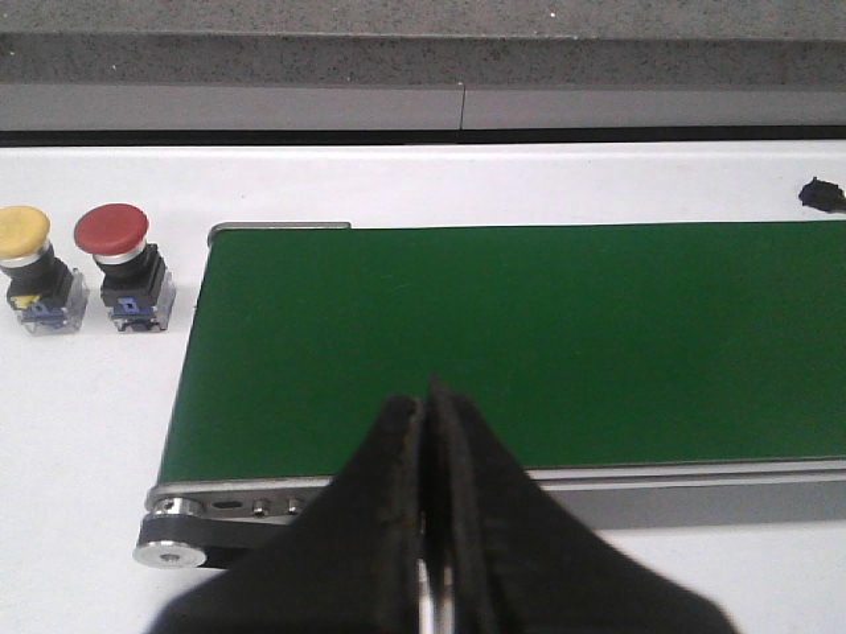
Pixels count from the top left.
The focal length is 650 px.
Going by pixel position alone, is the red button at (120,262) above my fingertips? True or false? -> True.
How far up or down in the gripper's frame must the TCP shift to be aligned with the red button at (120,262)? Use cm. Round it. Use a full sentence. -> In the tool frame, the vertical correction needed to align with the red button at (120,262) is 4 centimeters down.
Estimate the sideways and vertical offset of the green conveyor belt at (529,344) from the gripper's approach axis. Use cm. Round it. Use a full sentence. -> To center the green conveyor belt at (529,344) on the tool axis, the gripper moves 6 centimeters right and 7 centimeters down.
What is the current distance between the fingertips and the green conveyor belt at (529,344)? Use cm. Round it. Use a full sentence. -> The distance from the fingertips to the green conveyor belt at (529,344) is 21 centimeters.
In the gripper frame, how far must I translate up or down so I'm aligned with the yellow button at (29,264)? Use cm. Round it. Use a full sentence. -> For the arm to point straight at the yellow button at (29,264), its up/down shift in the end effector's frame is 4 centimeters down.
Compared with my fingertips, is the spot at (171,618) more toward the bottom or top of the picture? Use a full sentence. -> The spot at (171,618) is closer to the bottom edge than the fingertips.
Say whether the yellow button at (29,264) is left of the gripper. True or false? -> true
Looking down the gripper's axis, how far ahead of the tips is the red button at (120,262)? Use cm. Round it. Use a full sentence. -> For the fingertips to be even with the red button at (120,262), the arm must advance 25 centimeters.
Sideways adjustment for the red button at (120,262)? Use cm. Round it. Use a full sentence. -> The lateral shift required before the jaws line up with the red button at (120,262) is 16 centimeters left.
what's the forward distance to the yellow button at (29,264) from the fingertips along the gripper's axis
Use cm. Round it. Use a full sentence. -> Moving straight along its axis, the tool tip reaches the level of the yellow button at (29,264) after 25 centimeters.
